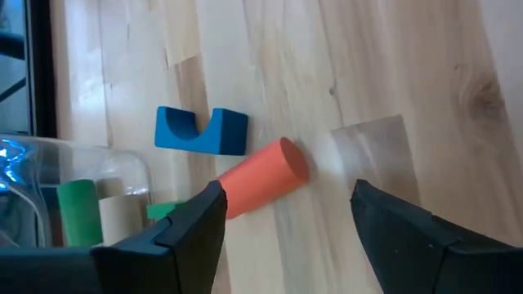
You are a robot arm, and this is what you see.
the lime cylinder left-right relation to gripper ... left
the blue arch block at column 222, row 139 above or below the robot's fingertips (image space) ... above
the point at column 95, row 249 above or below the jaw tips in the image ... below
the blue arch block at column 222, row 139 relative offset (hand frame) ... left 1.4 inches / up 0.2 inches / forward 2.5 inches
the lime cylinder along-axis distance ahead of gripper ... 4.5 inches
